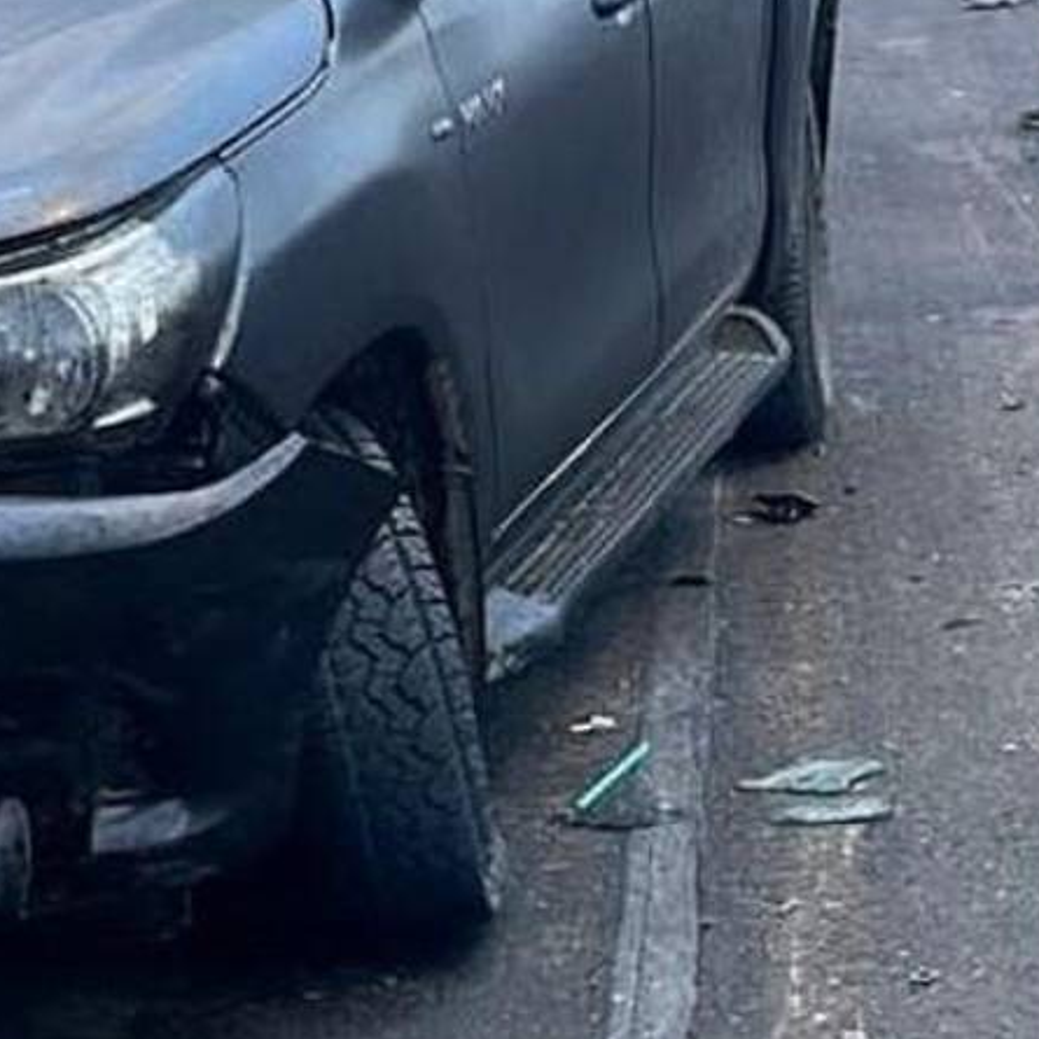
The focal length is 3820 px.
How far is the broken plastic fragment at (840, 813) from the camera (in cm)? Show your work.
Opposite edges: (772, 814), (892, 809)
Real size ≈ 18.2 cm
Size in pixels = √((892 - 772)² + (814 - 809)²) = 120 px
Distance from the camera = focal length · real size / size in pixels = 3820 · 18.2 / 120 = 579.4 cm
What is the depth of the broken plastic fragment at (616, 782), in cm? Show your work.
Opposite edges: (566, 823), (650, 742)
Real size ≈ 17.7 cm
Size in pixels = √((650 - 566)² + (823 - 742)²) = 117 px
Distance from the camera = focal length · real size / size in pixels = 3820 · 17.7 / 117 = 577.9 cm
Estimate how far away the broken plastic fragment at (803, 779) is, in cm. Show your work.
Opposite edges: (739, 781), (883, 776)
Real size ≈ 22.2 cm
Size in pixels = √((883 - 739)² + (781 - 776)²) = 144 px
Distance from the camera = focal length · real size / size in pixels = 3820 · 22.2 / 144 = 588.9 cm
